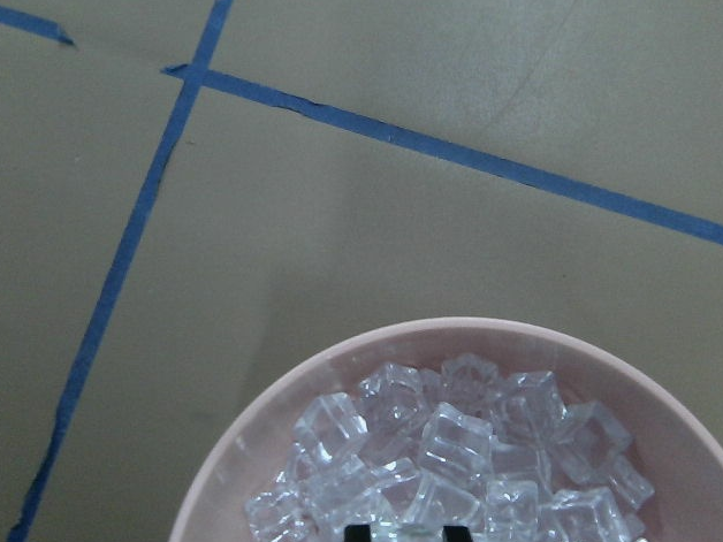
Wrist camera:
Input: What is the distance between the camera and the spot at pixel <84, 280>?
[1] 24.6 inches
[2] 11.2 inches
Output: 2
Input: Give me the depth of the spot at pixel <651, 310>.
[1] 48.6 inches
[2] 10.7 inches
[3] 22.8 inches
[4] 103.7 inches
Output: 2
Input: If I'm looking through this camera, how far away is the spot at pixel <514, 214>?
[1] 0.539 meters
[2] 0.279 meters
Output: 2
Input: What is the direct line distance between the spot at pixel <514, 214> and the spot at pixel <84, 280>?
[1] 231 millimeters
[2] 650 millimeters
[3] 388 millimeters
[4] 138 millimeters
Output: 1
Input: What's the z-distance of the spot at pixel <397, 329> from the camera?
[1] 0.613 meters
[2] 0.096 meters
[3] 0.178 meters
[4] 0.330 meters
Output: 3
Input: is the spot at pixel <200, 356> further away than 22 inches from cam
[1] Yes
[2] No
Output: 2
